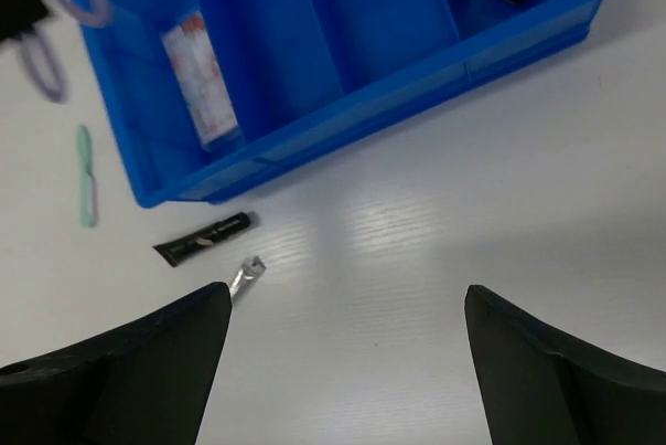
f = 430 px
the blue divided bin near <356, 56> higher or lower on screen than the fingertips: higher
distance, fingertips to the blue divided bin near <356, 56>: 25.7 cm
